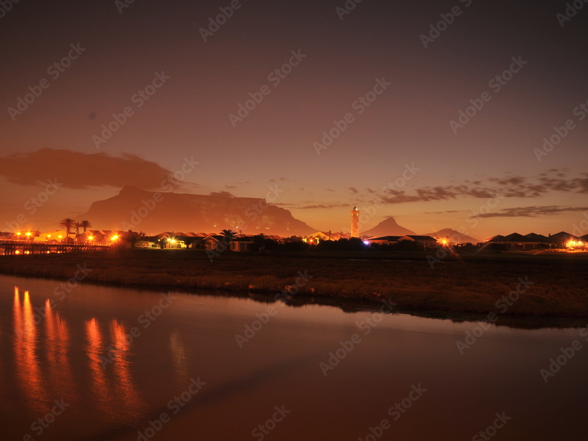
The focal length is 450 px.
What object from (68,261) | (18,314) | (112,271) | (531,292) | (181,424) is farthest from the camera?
(68,261)

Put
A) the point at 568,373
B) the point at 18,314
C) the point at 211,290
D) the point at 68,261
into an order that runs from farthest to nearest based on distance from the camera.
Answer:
the point at 68,261
the point at 211,290
the point at 18,314
the point at 568,373

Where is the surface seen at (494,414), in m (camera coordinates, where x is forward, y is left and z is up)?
(9.54, -4.34, -4.21)

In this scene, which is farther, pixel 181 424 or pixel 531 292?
pixel 531 292

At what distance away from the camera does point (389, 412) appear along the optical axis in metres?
9.59

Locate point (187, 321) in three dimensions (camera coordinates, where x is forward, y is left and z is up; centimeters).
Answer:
(1884, 445, -426)

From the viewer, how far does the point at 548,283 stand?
1097 inches

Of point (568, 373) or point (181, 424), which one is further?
point (568, 373)

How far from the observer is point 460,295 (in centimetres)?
2347

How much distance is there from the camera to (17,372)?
37.1 feet

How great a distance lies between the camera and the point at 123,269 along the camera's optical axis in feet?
129

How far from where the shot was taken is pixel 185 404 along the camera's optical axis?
379 inches

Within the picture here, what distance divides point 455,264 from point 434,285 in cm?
1683

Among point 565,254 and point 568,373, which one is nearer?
point 568,373

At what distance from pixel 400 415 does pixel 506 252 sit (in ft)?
249

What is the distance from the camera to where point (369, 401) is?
1015 cm

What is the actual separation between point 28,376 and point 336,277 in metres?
24.7

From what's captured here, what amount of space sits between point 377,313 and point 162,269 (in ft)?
81.9

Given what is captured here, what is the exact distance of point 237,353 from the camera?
46.1ft

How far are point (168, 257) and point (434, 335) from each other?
4625cm

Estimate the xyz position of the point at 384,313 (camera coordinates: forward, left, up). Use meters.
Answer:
(21.23, -4.33, -4.45)

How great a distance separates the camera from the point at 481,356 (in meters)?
13.9

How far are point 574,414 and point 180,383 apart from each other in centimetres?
903
